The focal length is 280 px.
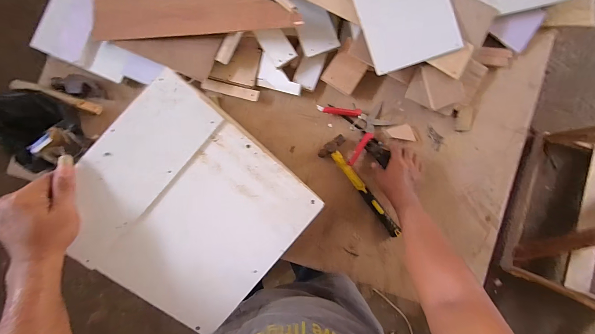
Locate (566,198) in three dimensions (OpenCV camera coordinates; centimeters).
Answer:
(132.7, 15.7, 140.0)

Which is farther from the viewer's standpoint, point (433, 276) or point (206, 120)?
point (433, 276)

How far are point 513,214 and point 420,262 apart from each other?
134.7 cm

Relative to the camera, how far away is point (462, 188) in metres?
0.729

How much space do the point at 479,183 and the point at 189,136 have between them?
2.334ft

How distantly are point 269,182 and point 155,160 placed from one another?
6.51 inches

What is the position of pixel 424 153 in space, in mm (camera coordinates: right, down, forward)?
(323, -35, 724)

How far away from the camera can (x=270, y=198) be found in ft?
1.445

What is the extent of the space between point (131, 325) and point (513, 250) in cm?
207.5

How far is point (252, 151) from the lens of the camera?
0.430m

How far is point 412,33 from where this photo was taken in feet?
2.275

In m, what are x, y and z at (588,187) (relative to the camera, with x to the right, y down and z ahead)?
(1.501, 0.105, 1.465)

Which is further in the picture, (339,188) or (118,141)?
(339,188)

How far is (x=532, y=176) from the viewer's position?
4.841 ft

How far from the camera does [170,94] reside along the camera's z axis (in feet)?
1.290

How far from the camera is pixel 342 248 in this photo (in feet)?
2.367

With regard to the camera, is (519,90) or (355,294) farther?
(519,90)

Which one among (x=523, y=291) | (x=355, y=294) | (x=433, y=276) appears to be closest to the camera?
(x=433, y=276)

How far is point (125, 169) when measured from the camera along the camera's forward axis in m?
0.397

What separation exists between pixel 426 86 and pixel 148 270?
0.692 metres

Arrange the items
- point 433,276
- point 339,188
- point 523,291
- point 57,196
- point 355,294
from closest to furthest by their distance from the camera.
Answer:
point 57,196 < point 433,276 < point 355,294 < point 339,188 < point 523,291

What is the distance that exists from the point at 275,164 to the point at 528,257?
1567 mm

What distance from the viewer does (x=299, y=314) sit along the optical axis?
421 millimetres
